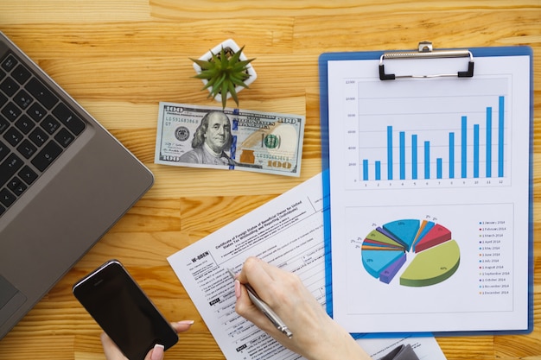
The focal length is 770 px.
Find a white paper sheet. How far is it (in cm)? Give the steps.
Location: (437, 186)
Edge pixels: (429, 61), (432, 331)
Apparent size = sqrt((432 - 429)**2 + (331 - 61)**2) = 270 px
Real size ~ 29.0 cm
Depth = focal length * real size / apparent size = 770 * 29.0 / 270 = 82.7 cm
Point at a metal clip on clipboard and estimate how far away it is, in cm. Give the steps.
Location: (427, 54)
Edge pixels: (379, 62), (473, 60)
Apparent size = sqrt((473 - 379)**2 + (62 - 60)**2) = 94 px
Real size ~ 9.9 cm
Depth = focal length * real size / apparent size = 770 * 9.9 / 94 = 81.1 cm
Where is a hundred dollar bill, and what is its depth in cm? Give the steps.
Location: (230, 138)
Edge pixels: (157, 133), (301, 145)
Apparent size = sqrt((301 - 157)**2 + (145 - 133)**2) = 144 px
Real size ~ 15.4 cm
Depth = focal length * real size / apparent size = 770 * 15.4 / 144 = 82.3 cm
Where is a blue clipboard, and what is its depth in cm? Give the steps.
Location: (397, 76)
Edge pixels: (407, 53), (446, 335)
Apparent size = sqrt((446 - 407)**2 + (335 - 53)**2) = 285 px
Real size ~ 30.3 cm
Depth = focal length * real size / apparent size = 770 * 30.3 / 285 = 81.9 cm
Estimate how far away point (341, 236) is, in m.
0.83
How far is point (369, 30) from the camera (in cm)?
81.5
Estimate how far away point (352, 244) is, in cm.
83.1
